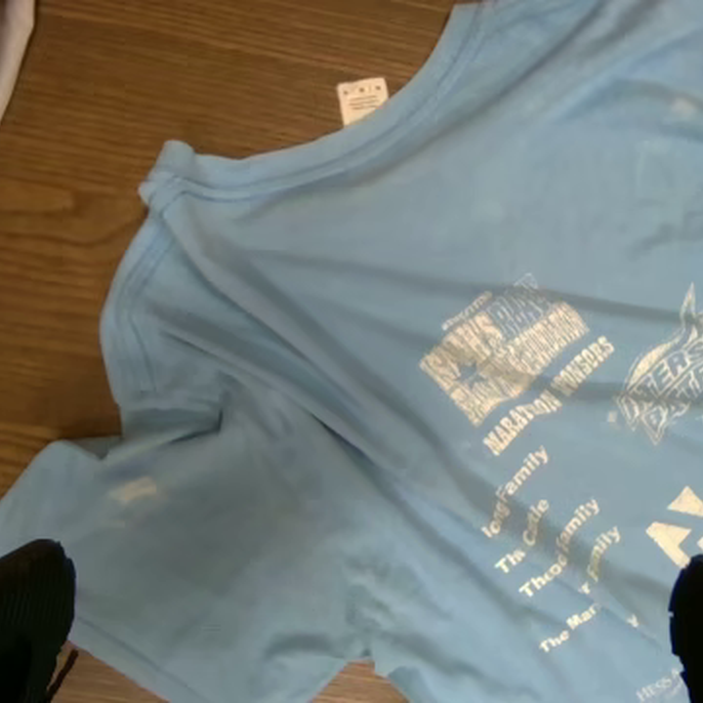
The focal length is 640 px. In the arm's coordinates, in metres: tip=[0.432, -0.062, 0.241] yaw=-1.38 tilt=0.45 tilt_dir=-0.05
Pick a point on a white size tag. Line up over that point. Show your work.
White size tag: pixel (364, 94)
Spot straight below the gripper: (323, 409)
Offset right in the image ≈ 0.019 m
Offset up in the image ≈ 0.167 m
Image right, in the arm's axes = (cos(yaw), sin(yaw)) = (cos(-1.38), sin(-1.38)) = (0.190, -0.982)
Image up, in the arm's axes = (-sin(yaw), cos(yaw)) = (0.982, 0.190)
Move = offset right · image right + offset up · image up = 0.019 · (0.190, -0.982) + 0.167 · (0.982, 0.190) = (0.168, 0.013) m
Target = tip + move = (0.432, -0.062) + (0.168, 0.013) = (0.600, -0.049) m
Distance to move = √(0.168² + 0.013²) = 0.169 m
Already lined up (within 0.02 m)? 0.169 ≥ 0.02, so no
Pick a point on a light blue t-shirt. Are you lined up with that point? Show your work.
Light blue t-shirt: pixel (485, 315)
Spot straight below the gripper: (323, 409)
Offset right in the image ≈ 0.086 m
Offset up in the image ≈ 0.052 m
Image right, in the arm's axes = (cos(yaw), sin(yaw)) = (cos(-1.38), sin(-1.38)) = (0.190, -0.982)
Image up, in the arm's axes = (-sin(yaw), cos(yaw)) = (0.982, 0.190)
Move = offset right · image right + offset up · image up = 0.086 · (0.190, -0.982) + 0.052 · (0.982, 0.190) = (0.067, -0.075) m
Target = tip + move = (0.432, -0.062) + (0.067, -0.075) = (0.499, -0.137) m
Distance to move = √(0.067² + (-0.075)²) = 0.101 m
Lined up (within 0.02 m)? 0.101 ≥ 0.02, so no
